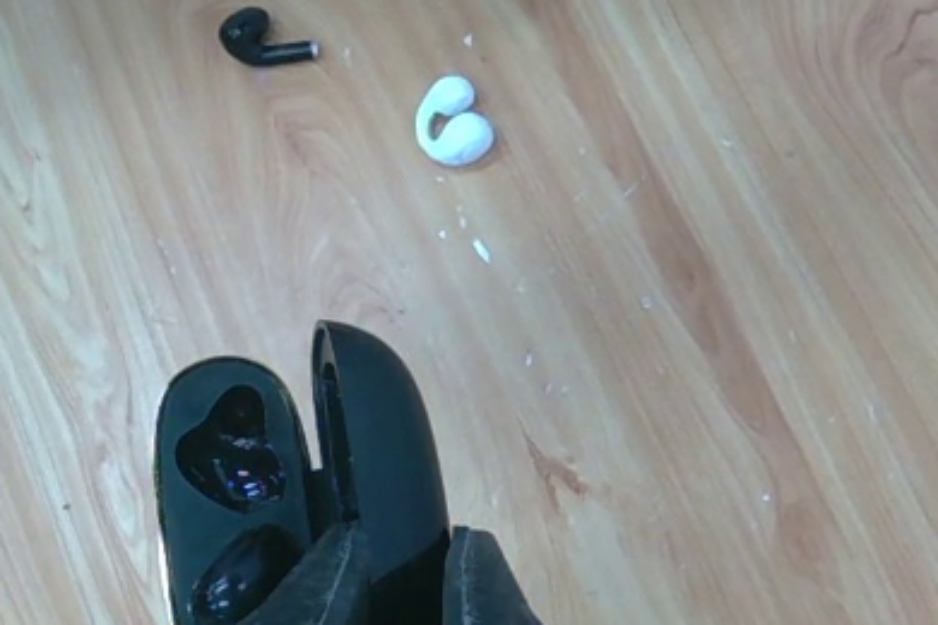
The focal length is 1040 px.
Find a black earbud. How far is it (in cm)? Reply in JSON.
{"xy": [246, 27], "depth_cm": 34.1}
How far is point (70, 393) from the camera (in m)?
0.335
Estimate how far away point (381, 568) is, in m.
0.137
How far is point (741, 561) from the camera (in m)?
0.308
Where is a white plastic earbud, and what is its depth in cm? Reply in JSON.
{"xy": [465, 140], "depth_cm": 32.0}
